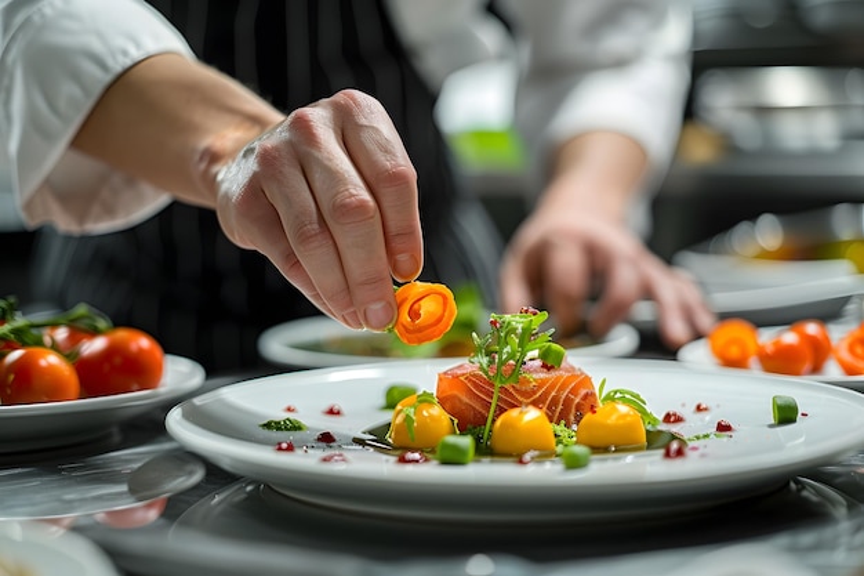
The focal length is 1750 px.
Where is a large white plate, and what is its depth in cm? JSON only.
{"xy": [325, 328], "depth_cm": 106.6}
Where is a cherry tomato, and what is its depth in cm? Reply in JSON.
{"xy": [119, 362], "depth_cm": 78.2}
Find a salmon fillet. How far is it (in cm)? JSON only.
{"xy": [529, 390], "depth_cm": 72.5}
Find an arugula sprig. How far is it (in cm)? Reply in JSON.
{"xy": [512, 351], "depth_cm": 72.1}
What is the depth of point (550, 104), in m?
1.37
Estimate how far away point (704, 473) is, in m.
0.59
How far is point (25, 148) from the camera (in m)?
0.89
